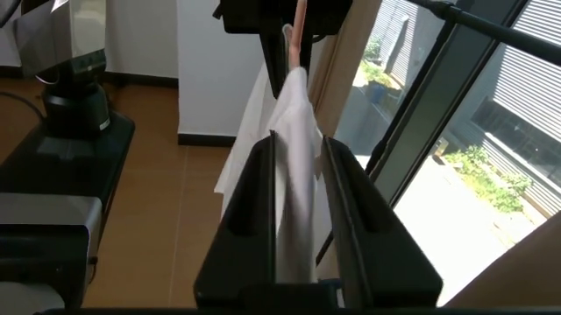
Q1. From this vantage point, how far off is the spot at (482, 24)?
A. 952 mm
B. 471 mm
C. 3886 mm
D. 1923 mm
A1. B. 471 mm

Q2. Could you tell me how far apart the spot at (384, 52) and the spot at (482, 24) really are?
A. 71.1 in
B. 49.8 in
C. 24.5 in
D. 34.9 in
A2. D. 34.9 in

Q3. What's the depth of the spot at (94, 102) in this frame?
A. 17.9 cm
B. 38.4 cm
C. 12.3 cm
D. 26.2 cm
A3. B. 38.4 cm

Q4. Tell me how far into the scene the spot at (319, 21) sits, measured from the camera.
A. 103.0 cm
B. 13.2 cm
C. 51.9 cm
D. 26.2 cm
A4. D. 26.2 cm

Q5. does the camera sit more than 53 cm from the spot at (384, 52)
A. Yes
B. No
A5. A. Yes

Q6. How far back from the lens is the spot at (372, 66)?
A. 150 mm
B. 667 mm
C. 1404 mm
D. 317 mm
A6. C. 1404 mm

